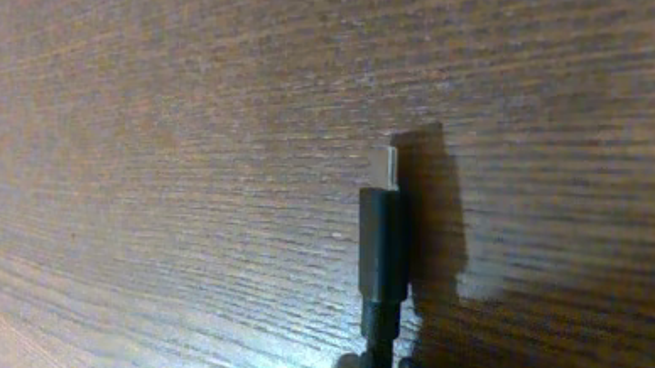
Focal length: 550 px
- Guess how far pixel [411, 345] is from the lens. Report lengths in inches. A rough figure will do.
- 4 inches.
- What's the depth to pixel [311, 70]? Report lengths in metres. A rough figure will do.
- 0.11 metres.
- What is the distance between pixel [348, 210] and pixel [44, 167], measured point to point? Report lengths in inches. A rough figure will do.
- 7 inches.
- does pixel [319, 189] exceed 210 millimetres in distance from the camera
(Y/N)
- N.
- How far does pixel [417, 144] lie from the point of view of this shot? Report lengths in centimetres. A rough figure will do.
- 9 centimetres.
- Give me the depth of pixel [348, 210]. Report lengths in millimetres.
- 106 millimetres.
